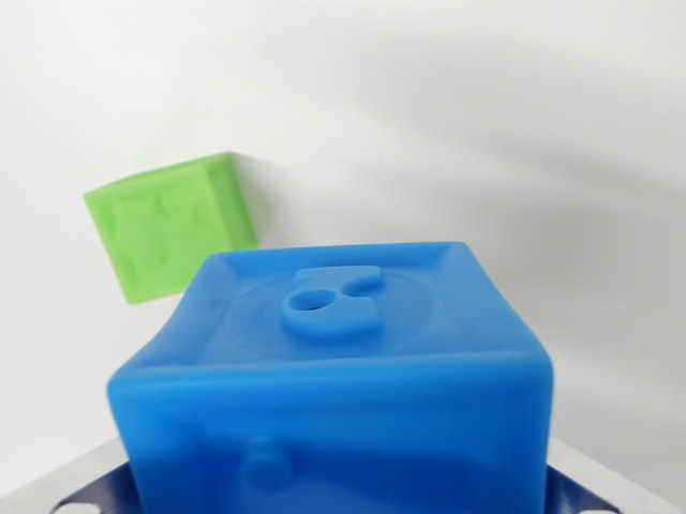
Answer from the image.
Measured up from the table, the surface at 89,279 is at 0 mm.
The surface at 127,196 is 52 mm above the table.
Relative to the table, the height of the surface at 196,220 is 51 mm.
